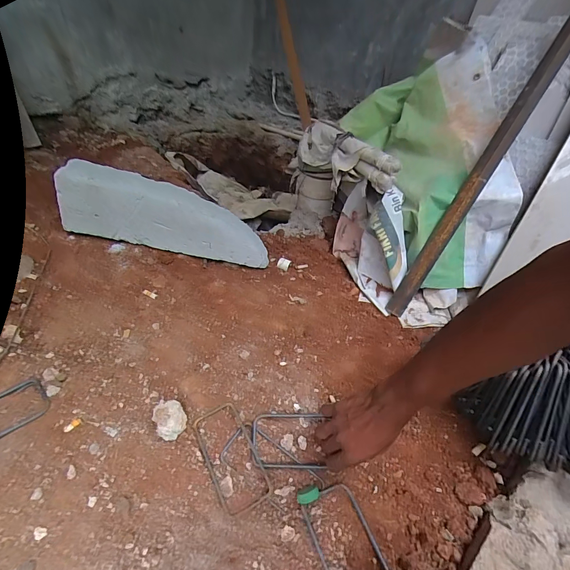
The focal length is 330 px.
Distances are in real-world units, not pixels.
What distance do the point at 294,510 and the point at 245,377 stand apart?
0.676 ft

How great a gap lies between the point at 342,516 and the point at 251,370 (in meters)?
0.250

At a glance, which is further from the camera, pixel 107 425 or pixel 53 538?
pixel 107 425

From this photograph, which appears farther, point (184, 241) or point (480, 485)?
point (184, 241)

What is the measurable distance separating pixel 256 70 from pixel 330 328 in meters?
1.799

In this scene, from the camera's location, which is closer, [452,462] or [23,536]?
[23,536]

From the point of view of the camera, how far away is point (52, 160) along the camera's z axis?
1198 mm

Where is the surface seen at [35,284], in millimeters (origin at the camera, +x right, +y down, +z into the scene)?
(-547, -2, 725)

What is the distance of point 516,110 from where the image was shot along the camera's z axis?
648mm

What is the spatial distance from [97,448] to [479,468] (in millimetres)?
575

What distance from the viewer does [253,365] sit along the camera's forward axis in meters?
0.584

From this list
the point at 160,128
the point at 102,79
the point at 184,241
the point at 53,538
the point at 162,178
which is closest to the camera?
the point at 53,538

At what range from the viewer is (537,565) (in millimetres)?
387

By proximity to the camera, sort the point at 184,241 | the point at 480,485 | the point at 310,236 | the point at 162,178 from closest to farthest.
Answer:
the point at 480,485 < the point at 184,241 < the point at 310,236 < the point at 162,178

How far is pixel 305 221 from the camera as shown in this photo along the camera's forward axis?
101.9cm

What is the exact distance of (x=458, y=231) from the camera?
0.718 meters

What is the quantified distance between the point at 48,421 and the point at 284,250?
23.95 inches

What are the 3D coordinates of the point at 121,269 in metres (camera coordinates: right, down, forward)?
(-0.371, -0.035, 0.750)

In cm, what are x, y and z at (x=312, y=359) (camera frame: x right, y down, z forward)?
(5.0, 13.6, 60.2)

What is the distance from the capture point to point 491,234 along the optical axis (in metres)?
0.712

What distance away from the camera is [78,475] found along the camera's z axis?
46.0 centimetres

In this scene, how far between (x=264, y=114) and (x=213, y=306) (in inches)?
58.76

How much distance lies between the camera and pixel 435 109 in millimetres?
854
